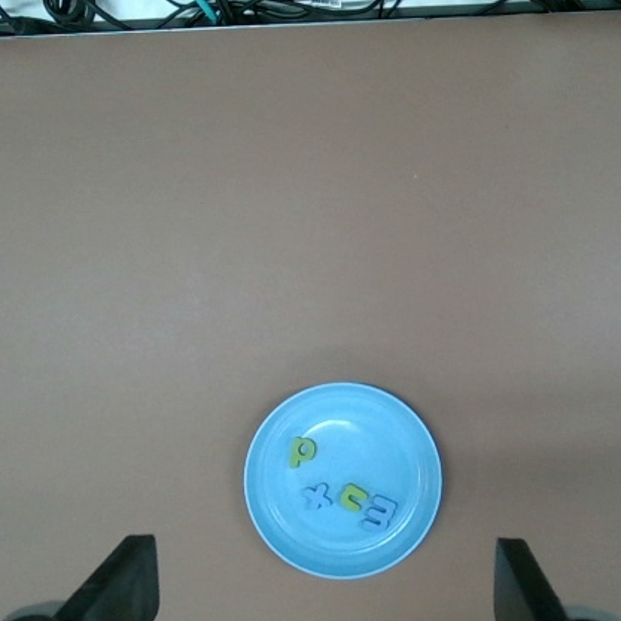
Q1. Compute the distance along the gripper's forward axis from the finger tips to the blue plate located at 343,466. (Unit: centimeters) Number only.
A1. 43.0

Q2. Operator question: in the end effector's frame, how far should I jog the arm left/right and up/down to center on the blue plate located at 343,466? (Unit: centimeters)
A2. 1.0 to the left and 9.4 down

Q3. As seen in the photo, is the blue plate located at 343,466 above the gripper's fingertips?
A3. yes

